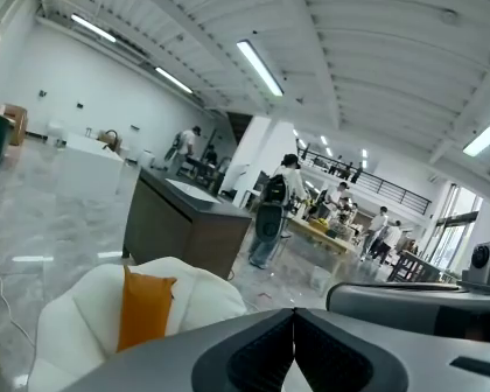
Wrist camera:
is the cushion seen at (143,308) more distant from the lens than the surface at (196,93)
no

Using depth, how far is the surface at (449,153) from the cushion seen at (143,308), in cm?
~400.4 cm

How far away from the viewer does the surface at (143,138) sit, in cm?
~492.1 cm

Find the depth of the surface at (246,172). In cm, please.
~424.6 cm

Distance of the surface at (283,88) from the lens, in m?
~3.267 m

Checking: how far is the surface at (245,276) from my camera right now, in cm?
~183.3 cm

